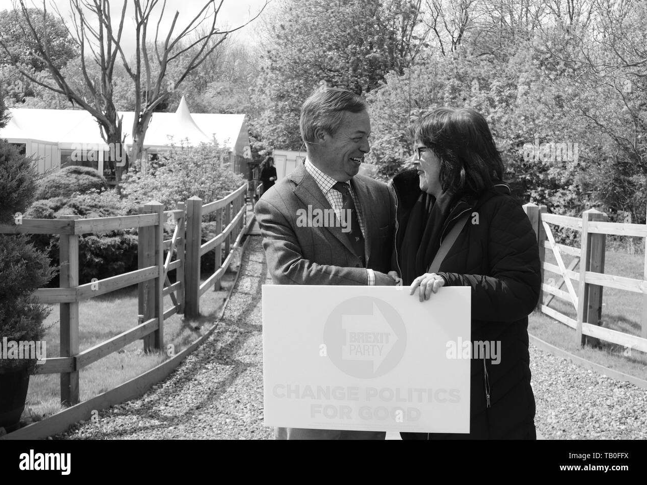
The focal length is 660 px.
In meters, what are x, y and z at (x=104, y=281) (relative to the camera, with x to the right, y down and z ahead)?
(-1.83, 0.33, 5.48)

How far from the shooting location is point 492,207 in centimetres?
249

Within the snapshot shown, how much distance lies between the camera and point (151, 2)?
16.4 meters

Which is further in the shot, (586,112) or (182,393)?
(586,112)

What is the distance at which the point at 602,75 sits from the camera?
505 inches

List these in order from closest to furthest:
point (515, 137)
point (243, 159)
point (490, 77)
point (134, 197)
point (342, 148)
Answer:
point (342, 148) < point (134, 197) < point (515, 137) < point (490, 77) < point (243, 159)

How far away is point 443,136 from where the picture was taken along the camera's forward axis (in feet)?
8.39

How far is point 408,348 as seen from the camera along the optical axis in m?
2.43

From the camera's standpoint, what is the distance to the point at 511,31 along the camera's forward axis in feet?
90.9

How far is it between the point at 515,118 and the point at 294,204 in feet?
44.3

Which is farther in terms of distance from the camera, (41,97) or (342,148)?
(41,97)

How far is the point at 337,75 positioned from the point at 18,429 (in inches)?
1074

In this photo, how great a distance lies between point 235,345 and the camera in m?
7.58

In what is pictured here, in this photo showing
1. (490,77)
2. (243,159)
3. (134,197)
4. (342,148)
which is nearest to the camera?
(342,148)

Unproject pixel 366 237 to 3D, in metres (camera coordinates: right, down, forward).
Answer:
(0.19, -0.02, 2.90)

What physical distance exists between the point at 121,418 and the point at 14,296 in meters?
1.35

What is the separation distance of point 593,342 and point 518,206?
18.2 ft

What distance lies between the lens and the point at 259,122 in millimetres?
36626

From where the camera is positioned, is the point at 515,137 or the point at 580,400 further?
the point at 515,137

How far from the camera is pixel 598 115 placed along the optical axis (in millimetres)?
13545

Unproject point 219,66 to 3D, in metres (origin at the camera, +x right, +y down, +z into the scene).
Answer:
(-11.51, -19.55, 73.07)

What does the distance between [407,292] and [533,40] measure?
685 inches

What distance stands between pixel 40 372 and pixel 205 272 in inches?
272
